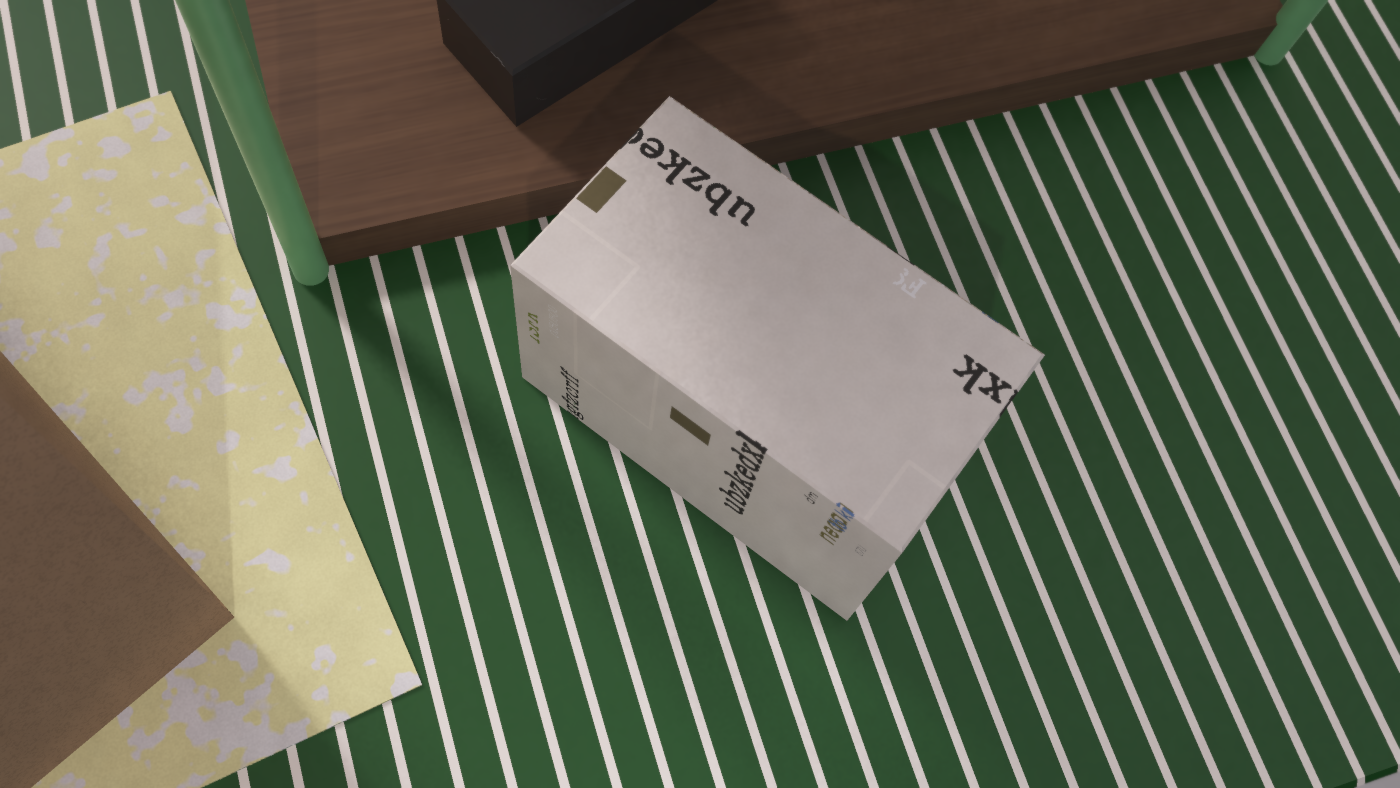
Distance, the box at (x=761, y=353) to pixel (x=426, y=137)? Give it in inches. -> The 3D distance between the box at (x=761, y=353) and pixel (x=426, y=137) comes to 5.7 in.
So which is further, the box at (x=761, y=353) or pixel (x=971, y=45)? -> As for the box at (x=761, y=353) and pixel (x=971, y=45), the farther away is pixel (x=971, y=45).
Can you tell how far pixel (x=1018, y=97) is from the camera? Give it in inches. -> From the viewpoint of this photo, pixel (x=1018, y=97) is 17.9 in away.
